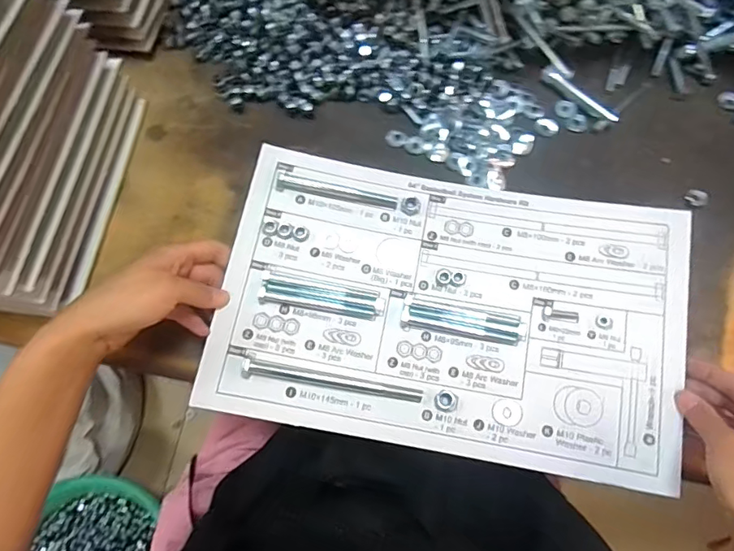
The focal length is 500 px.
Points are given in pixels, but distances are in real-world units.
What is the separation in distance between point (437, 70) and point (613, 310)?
0.29m

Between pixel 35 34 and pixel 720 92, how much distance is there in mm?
632

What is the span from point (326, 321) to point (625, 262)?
27.0 centimetres

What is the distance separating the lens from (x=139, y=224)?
52.5 centimetres

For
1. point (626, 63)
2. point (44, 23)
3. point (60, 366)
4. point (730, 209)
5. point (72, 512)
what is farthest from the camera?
point (72, 512)

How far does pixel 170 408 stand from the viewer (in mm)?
1172

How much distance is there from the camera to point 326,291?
45.1 centimetres

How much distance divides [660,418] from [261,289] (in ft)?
1.14

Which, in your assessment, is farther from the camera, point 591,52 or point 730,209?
point 591,52

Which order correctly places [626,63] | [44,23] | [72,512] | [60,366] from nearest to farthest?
[60,366] → [44,23] → [626,63] → [72,512]

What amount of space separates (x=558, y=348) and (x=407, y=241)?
6.42 inches

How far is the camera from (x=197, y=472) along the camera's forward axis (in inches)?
20.20

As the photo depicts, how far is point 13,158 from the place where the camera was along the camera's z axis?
0.40 meters

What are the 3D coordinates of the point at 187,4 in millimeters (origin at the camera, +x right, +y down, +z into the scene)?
(-202, -307, 585)

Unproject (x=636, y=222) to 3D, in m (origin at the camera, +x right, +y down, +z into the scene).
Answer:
(0.245, -0.048, 0.442)

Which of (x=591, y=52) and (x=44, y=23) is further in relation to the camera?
(x=591, y=52)

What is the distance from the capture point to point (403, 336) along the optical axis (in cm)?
44.1

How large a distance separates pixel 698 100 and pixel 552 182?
0.18 metres

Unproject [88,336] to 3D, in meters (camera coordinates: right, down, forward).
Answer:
(-0.194, 0.043, 0.365)

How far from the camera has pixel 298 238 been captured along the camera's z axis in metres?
0.46

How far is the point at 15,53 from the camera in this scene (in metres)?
0.39

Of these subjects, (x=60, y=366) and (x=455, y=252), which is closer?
(x=60, y=366)

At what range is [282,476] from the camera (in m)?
0.47
